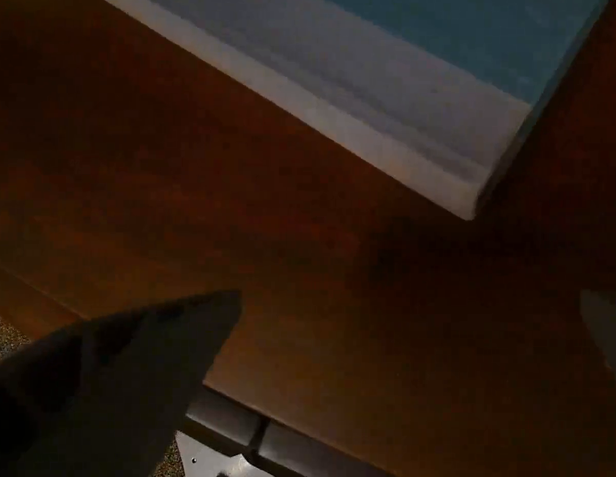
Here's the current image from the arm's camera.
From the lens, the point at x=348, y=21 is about 15.2 centimetres away.
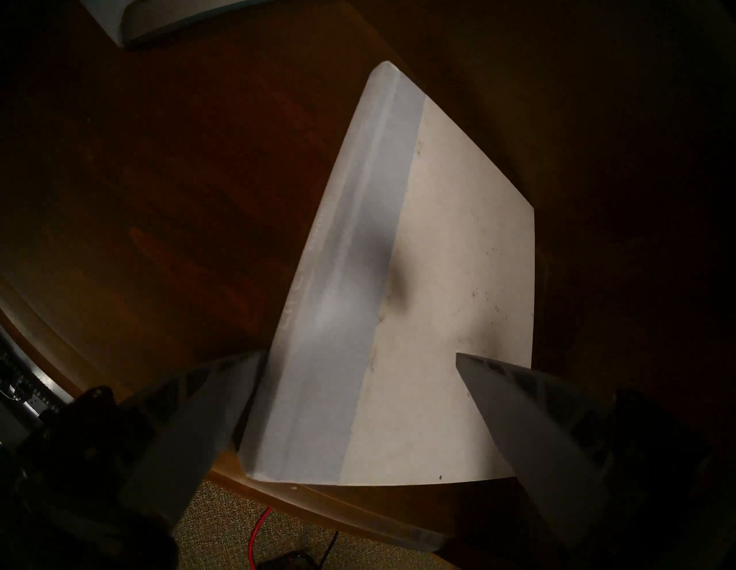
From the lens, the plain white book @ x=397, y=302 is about 13.1 centimetres away.
